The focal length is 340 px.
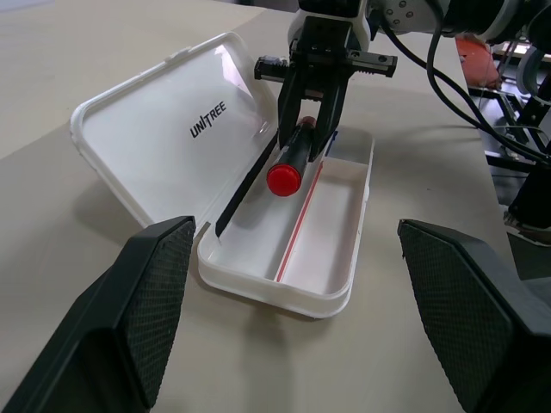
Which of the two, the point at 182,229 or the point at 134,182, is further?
the point at 134,182

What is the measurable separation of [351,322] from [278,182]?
0.292ft

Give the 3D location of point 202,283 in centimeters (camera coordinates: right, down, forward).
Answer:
(-4.2, 4.3, 19.6)

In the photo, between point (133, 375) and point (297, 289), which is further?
point (297, 289)

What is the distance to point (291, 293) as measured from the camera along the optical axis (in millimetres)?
175

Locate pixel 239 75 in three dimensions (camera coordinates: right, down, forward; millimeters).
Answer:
(-30, -116, 292)

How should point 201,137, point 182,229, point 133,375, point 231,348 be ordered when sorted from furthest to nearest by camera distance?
1. point 201,137
2. point 231,348
3. point 182,229
4. point 133,375

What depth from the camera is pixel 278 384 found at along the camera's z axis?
0.16m

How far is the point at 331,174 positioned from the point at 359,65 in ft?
0.28

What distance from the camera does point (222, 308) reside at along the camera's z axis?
0.610 ft

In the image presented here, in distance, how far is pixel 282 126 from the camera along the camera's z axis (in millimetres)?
237

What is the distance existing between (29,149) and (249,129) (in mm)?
195

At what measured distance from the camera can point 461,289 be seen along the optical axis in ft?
0.23

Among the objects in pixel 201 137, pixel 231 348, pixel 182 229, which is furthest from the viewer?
pixel 201 137

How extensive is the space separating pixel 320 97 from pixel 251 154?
7.1 cm

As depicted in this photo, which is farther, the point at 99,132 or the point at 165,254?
the point at 99,132

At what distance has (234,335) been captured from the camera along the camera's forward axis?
0.17 meters

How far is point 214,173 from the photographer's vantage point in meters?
0.24

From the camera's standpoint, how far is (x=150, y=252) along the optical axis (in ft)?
0.23

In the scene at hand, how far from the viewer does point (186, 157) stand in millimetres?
219

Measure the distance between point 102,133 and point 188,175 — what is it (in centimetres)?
5.8

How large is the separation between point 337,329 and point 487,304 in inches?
5.05

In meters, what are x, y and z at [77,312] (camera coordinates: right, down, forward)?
(-0.035, 0.018, 0.059)
